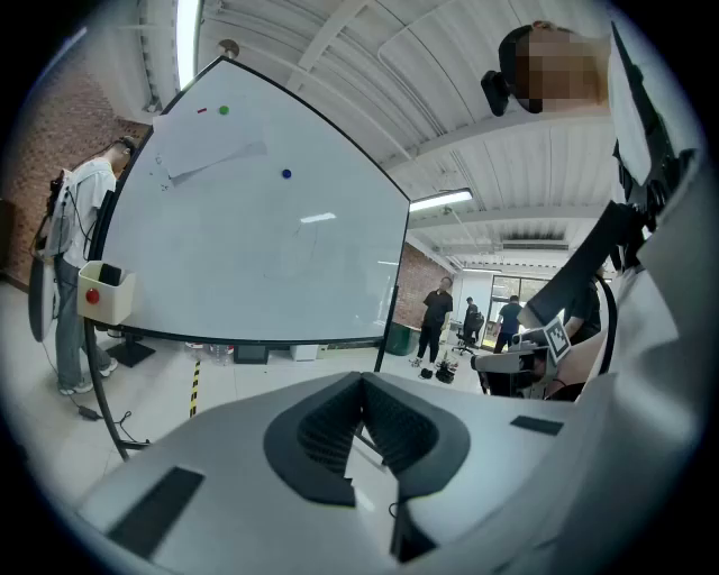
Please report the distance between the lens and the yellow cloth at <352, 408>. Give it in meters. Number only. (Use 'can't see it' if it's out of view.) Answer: can't see it
Could you check if the spot at pixel <243, 347> is closer to the camera than 0.8 metres? (yes/no) Answer: no
Based on this photo, what's the distance between the spot at pixel <262, 375> and the spot at pixel <399, 216> (meters)? Number only. Answer: 1.98
